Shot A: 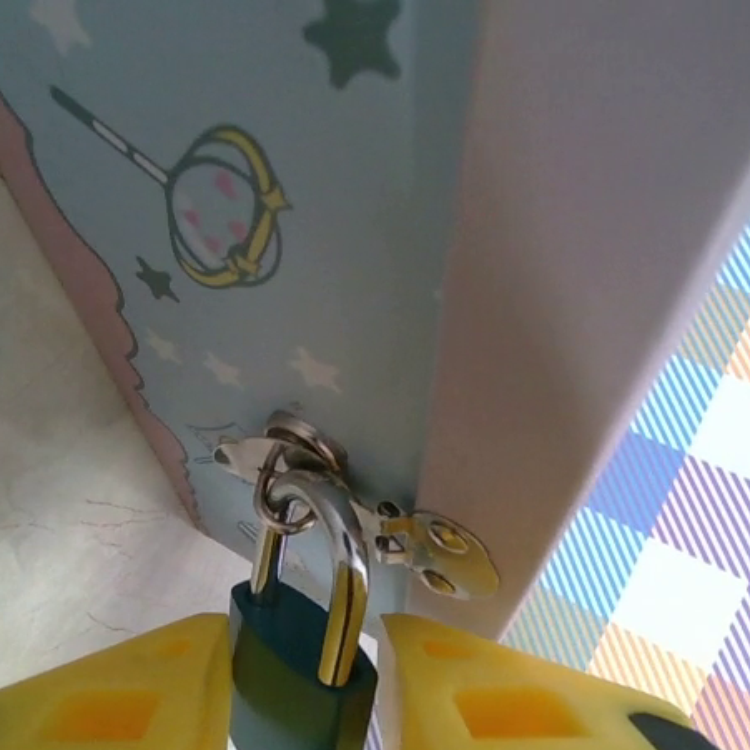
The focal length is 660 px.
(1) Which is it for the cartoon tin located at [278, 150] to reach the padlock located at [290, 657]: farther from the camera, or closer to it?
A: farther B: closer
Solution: A
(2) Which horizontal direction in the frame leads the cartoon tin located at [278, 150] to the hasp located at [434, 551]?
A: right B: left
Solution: A
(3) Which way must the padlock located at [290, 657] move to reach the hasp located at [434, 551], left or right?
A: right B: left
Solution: A
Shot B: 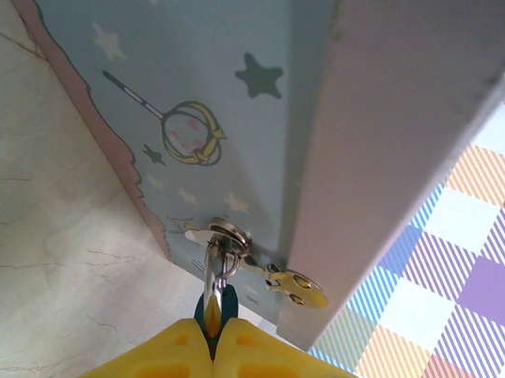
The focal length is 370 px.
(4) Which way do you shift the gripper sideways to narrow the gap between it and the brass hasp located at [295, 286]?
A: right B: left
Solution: A
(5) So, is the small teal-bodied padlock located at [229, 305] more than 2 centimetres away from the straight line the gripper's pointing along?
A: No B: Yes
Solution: A
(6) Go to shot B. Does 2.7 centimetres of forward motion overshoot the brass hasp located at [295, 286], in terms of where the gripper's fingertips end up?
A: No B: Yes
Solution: B
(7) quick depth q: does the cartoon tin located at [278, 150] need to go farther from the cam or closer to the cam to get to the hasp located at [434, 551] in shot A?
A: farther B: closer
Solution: A
